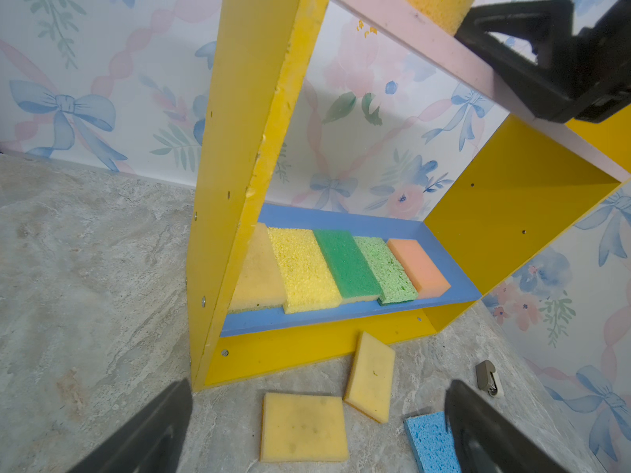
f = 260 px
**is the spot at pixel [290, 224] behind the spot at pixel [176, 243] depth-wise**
no

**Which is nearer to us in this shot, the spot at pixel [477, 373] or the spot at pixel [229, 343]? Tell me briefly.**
Looks like the spot at pixel [229, 343].

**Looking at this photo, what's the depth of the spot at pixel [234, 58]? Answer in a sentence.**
I'd estimate 20.4 centimetres.

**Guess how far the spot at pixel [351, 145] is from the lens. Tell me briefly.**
68.1 centimetres.

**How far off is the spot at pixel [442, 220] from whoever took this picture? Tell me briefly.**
Roughly 58.8 centimetres from the viewpoint.

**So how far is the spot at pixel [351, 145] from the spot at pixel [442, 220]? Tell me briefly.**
About 28.2 centimetres, straight-line.

